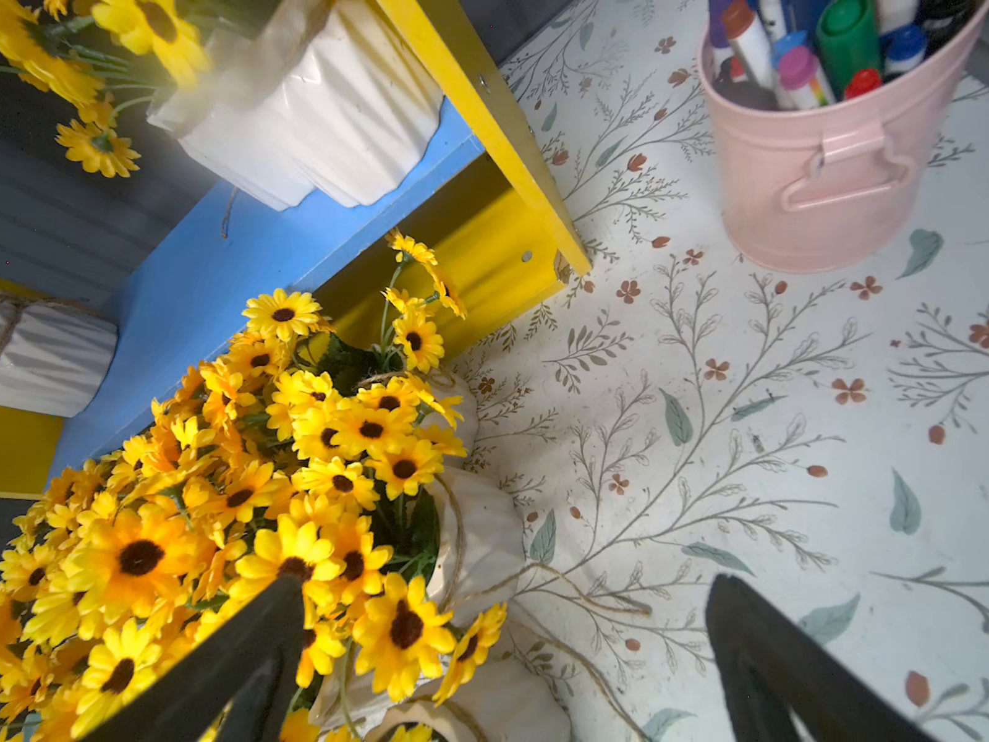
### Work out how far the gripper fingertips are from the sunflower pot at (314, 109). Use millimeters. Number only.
206

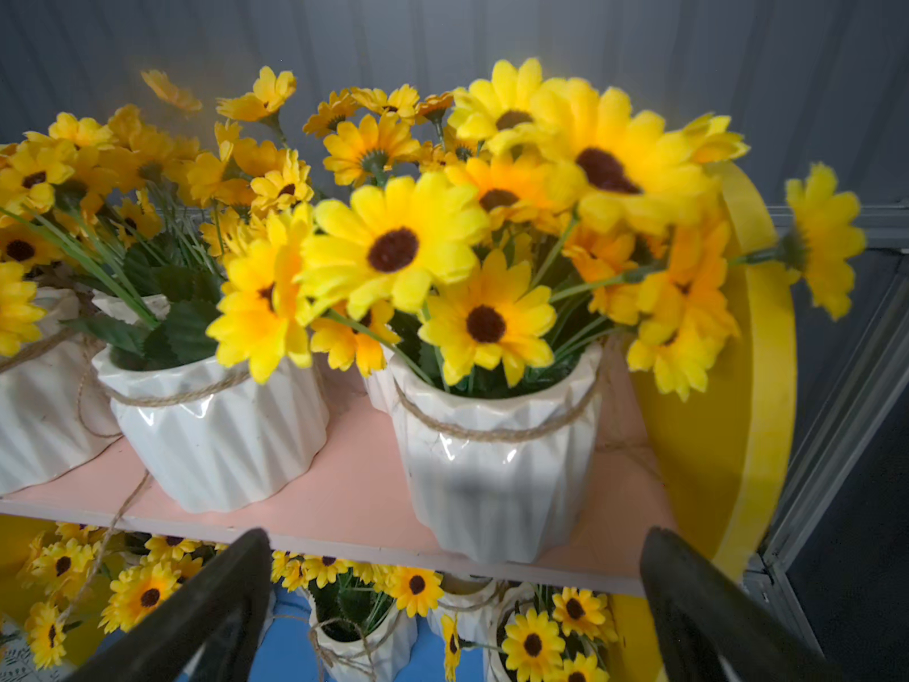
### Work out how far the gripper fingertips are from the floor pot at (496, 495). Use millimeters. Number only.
51

